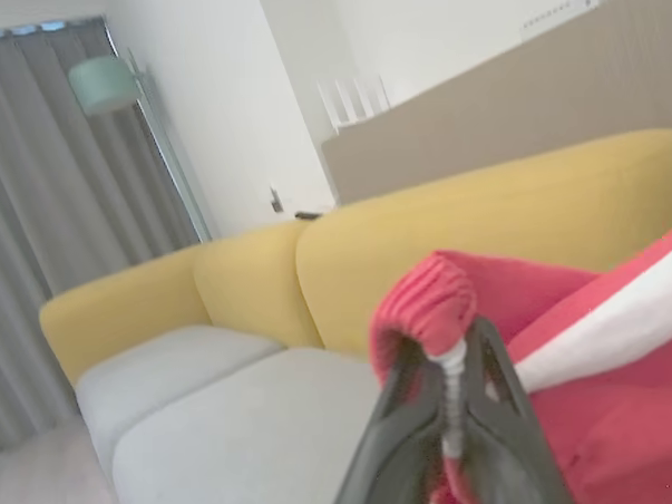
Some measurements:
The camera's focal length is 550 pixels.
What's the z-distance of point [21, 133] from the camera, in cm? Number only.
328.4
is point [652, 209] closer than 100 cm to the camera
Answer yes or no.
yes
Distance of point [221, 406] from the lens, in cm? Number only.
125.9
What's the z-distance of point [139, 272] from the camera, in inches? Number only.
108.9
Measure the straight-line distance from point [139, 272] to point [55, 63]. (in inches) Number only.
56.5
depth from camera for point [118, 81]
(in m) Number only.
2.955
